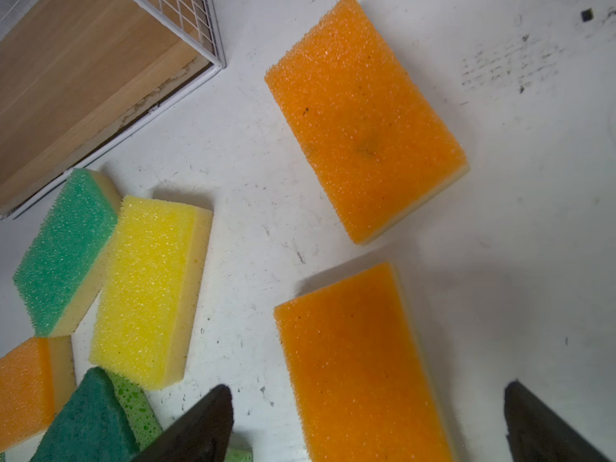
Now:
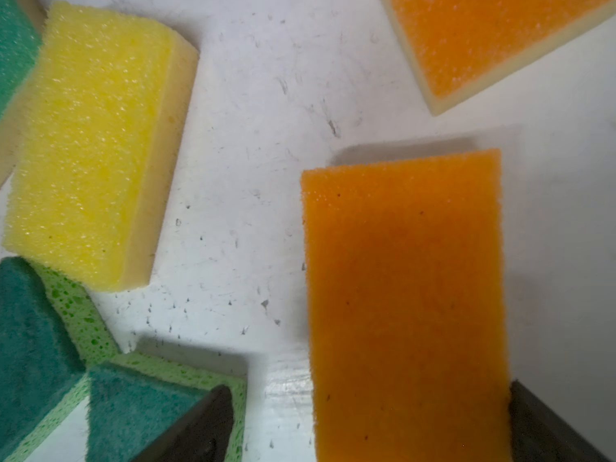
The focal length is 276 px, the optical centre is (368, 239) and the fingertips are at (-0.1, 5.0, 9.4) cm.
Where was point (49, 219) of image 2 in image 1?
[119, 340]
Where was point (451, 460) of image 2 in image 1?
out of view
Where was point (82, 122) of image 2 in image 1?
[140, 272]
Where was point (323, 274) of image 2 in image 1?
[301, 375]
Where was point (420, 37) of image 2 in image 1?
[340, 209]
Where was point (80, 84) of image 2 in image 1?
[139, 247]
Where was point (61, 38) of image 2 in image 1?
[129, 218]
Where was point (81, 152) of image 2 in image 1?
[139, 292]
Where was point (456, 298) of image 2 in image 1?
[388, 369]
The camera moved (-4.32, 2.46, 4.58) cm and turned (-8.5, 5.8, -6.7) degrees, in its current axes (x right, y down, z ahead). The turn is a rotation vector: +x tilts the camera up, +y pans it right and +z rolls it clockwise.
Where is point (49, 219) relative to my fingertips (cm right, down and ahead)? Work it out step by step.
In image 1: (119, 340)
Lens distortion: small, but non-square pixels can throw off triangulation
Depth: about 12.8 cm
Right of the camera = (x - centre x) * depth / focal length = (49 - 368) * 12.8 / 276 = -14.8 cm
Down from the camera = (y - centre y) * depth / focal length = (219 - 239) * 12.8 / 276 = -0.9 cm
Offset = (right, down, depth) - fingertips = (-14.8, -0.9, 12.8) - (-0.1, 5.0, 9.4) = (-14.7, -5.9, 3.4) cm
Would the fingertips close on that exact spot? no
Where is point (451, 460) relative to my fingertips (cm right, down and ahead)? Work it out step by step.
In image 1: out of view, so can't triangulate
Depth: about 8.9 cm
Right of the camera: about 2.7 cm
Down from the camera: about 6.7 cm
Offset = (right, down, depth) - fingertips = (2.7, 6.7, 8.9) - (-0.1, 5.0, 9.4) = (2.8, 1.7, -0.5) cm
Would the fingertips close on that exact spot? maybe
